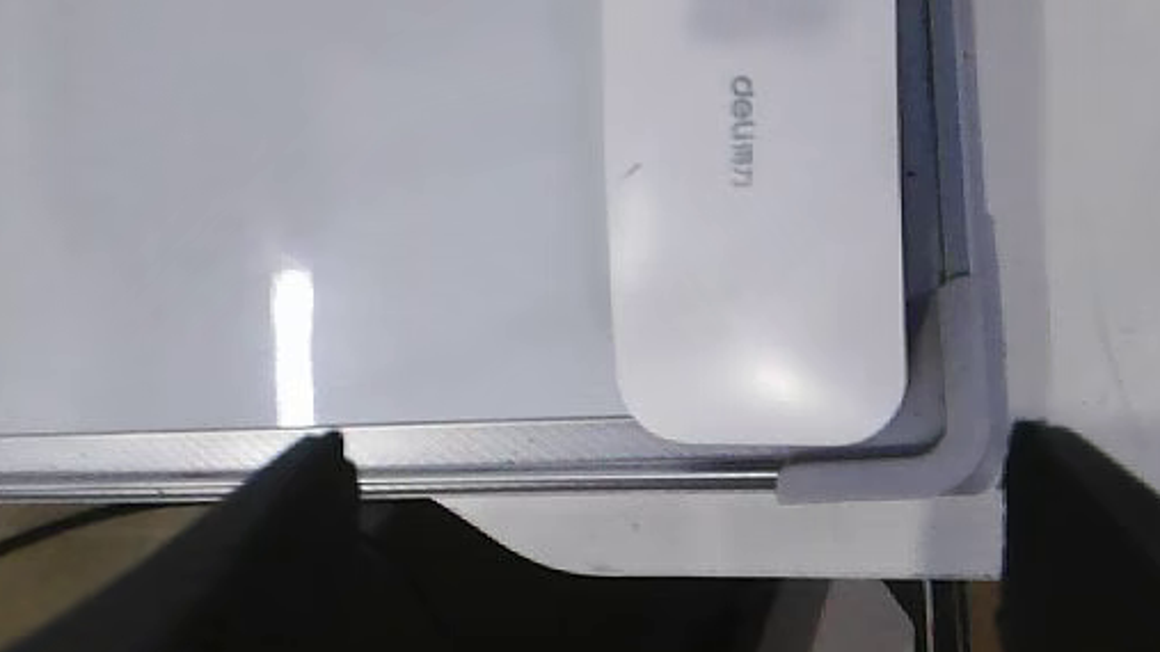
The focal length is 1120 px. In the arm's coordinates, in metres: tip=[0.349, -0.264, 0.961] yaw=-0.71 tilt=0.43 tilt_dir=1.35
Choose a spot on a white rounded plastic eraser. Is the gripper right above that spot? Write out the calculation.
White rounded plastic eraser: pixel (753, 124)
Spot straight below the gripper: (776, 362)
Error right in the picture: about -0.005 m
Error up in the picture: about 0.049 m
Picture right, in the arm's axes = (cos(yaw), sin(yaw)) = (cos(-0.71), sin(-0.71)) = (0.758, -0.652)
Picture up, in the arm's axes = (-sin(yaw), cos(yaw)) = (0.652, 0.758)
Move = error right * picture right + error up * picture up = -0.005 * (0.758, -0.652) + 0.049 * (0.652, 0.758) = (0.028, 0.040) m
Target = tip + move = (0.349, -0.264) + (0.028, 0.040) = (0.377, -0.224) m
Distance to move = sqrt(0.028^2 + 0.040^2) = 0.049 m
Lined up (within 0.02 m)? 0.049 >= 0.02, so no
